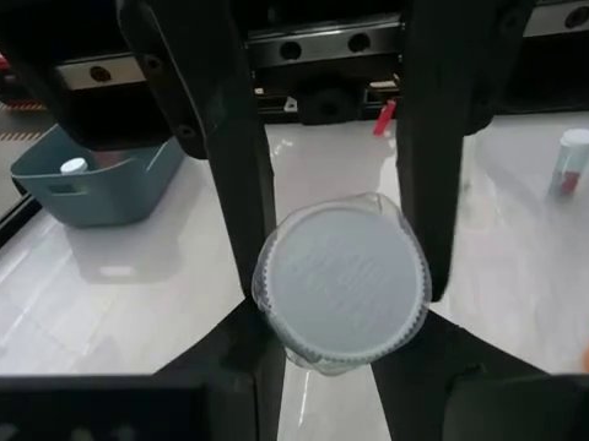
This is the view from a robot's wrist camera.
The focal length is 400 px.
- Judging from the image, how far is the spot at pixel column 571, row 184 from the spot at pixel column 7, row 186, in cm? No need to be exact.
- 280 centimeters
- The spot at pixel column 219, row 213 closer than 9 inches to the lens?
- no
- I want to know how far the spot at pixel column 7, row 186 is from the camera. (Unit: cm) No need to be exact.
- 234 centimeters
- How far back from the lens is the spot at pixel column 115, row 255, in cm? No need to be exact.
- 40 centimeters
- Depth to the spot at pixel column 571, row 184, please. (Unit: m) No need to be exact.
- 0.37 meters
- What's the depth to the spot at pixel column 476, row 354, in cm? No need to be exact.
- 6 centimeters
